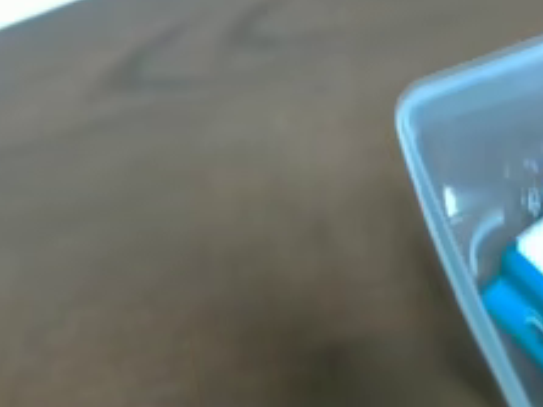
From the camera, how far is the surface at (398, 191)? No need to be exact. Reply in plain English. Answer: I'd say 0.45 m.
Between the surface at (142, 59) and the surface at (449, 339), which is nearer the lens? Reply in plain English. Answer: Pretty sure it's the surface at (449, 339).
Between the surface at (30, 400) and the surface at (483, 84), which is nearer the lens? Reply in plain English. Answer: The surface at (483, 84) is nearer.
